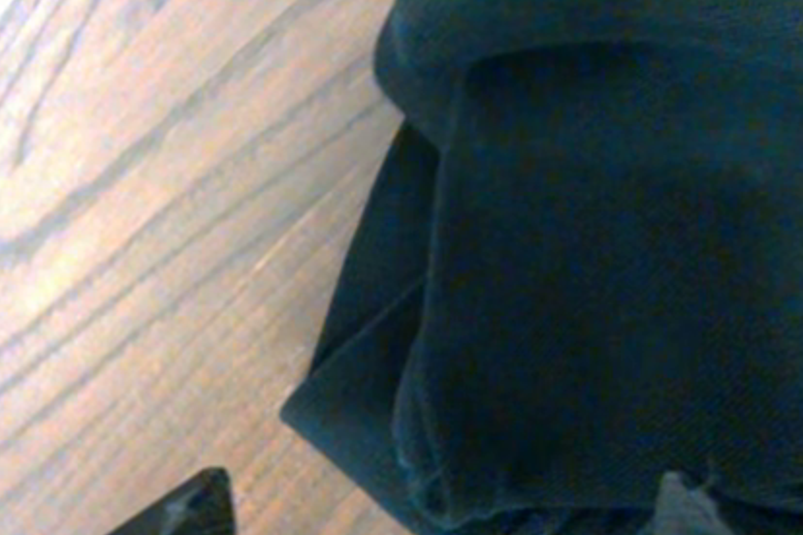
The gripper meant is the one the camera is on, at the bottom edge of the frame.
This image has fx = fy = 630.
How far ahead of your fingertips is the black cloth located at (706, 272), counting only the way the gripper faces? Tell me briefly.
Around 0.051 meters to go.

In the end effector's frame, what is the left/right and up/down move toward the black cloth located at (706, 272)? Tell me briefly.
The move is 0.055 meters right and 0.019 meters up.

